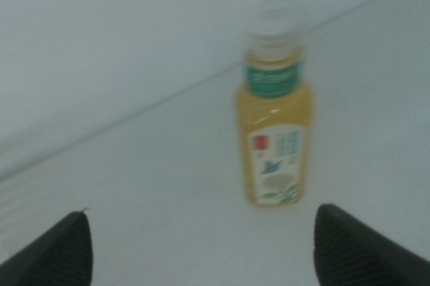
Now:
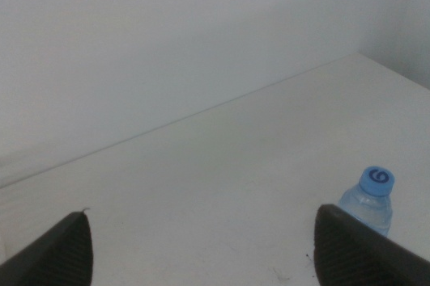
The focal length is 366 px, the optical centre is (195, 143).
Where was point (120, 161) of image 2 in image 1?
[163, 129]
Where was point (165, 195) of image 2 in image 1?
[229, 177]
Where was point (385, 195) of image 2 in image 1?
out of view
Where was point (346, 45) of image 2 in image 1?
out of view
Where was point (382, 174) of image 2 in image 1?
out of view
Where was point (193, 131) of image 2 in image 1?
hidden
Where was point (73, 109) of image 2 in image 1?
[93, 61]
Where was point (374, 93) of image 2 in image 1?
out of view
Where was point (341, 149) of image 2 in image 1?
out of view
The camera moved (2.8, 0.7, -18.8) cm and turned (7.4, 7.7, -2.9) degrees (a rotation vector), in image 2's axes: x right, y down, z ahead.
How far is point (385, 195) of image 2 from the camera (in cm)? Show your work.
Same point in image 1: out of view, so can't triangulate
Depth ≈ 43.2 cm
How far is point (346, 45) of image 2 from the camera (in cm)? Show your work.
Same point in image 1: out of view, so can't triangulate
Depth ≈ 85.6 cm
